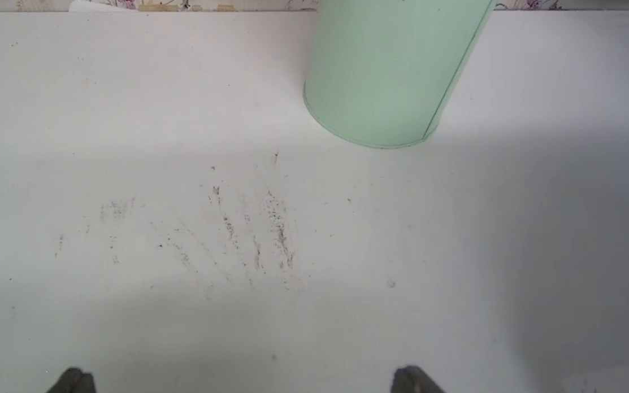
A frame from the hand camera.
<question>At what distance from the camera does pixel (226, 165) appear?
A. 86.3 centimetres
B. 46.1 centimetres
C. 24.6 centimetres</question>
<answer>C.</answer>
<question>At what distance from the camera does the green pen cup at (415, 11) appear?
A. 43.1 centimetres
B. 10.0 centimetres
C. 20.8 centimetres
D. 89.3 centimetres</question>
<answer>C.</answer>
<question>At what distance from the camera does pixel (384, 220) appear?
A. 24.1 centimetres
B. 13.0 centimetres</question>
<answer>A.</answer>
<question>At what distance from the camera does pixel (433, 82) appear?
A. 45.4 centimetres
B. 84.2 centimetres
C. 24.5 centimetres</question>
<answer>C.</answer>
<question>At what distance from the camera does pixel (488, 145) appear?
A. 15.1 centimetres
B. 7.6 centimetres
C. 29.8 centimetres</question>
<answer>C.</answer>
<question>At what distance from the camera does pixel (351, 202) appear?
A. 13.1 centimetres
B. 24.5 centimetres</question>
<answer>B.</answer>
